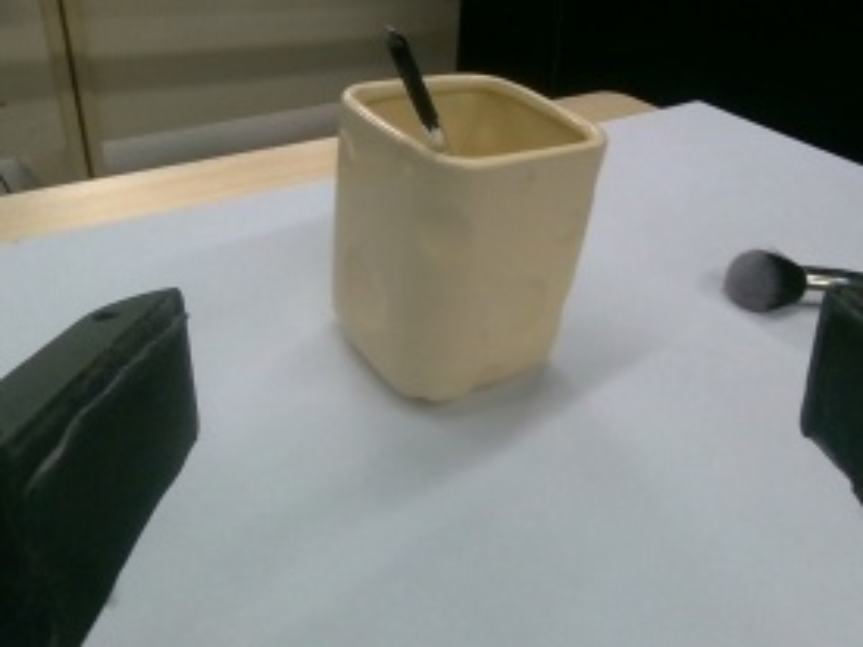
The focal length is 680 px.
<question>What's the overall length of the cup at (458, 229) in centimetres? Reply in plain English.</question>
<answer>13.9 centimeters or so.</answer>
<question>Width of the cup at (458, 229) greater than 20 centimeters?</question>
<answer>nope</answer>
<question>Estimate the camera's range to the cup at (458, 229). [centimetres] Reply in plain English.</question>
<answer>I'd say 22.3 centimeters.</answer>
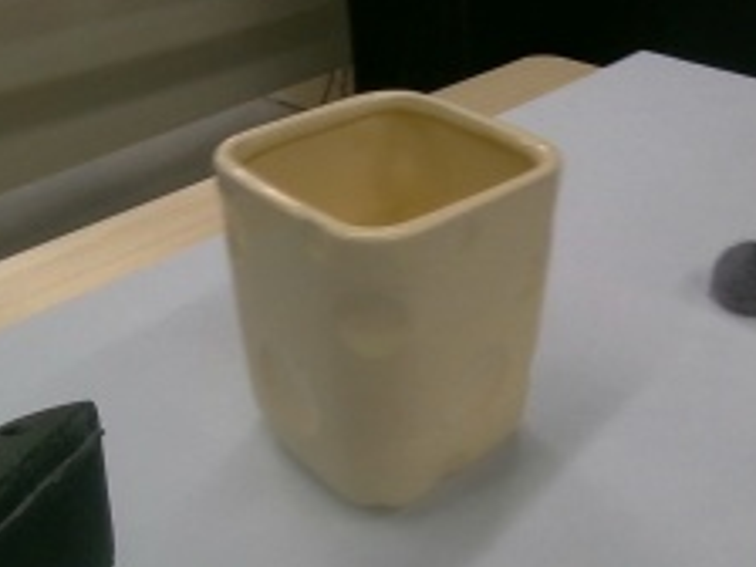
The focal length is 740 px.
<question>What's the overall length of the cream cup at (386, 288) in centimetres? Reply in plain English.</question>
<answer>13.3 centimeters or so.</answer>
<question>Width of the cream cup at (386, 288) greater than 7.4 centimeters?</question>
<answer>yep</answer>
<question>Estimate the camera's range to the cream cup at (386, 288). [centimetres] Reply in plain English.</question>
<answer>I'd say 18.3 centimeters.</answer>
